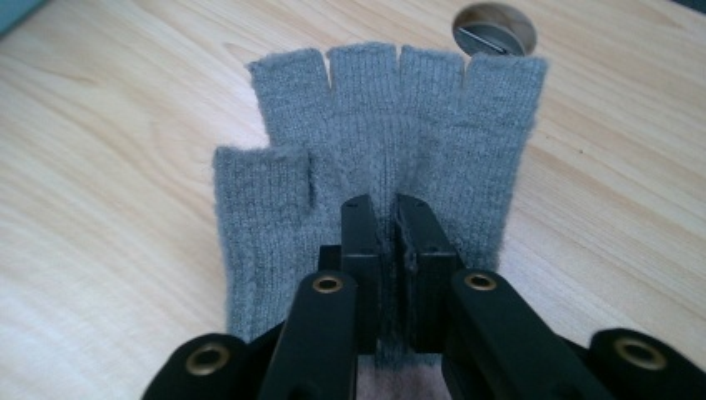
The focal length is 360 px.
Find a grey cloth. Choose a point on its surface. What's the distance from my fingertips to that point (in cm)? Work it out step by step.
Where the fingertips would meet: at (381, 220), depth ≈ 11.2 cm
Grey cloth: at (415, 125), depth ≈ 13.6 cm
Forward = object depth − fingertip depth = 13.6 − 11.2 = 2.4 cm
Right of the fingertips ≈ 1.5 cm
Down from the fingertips ≈ -3.4 cm
Distance = √(forward² + right² + down²) = √(2.4² + 1.5² + (-3.4)²) = 4.4 cm
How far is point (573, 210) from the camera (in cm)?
17.4
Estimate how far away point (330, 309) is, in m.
0.06
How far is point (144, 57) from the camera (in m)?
0.20
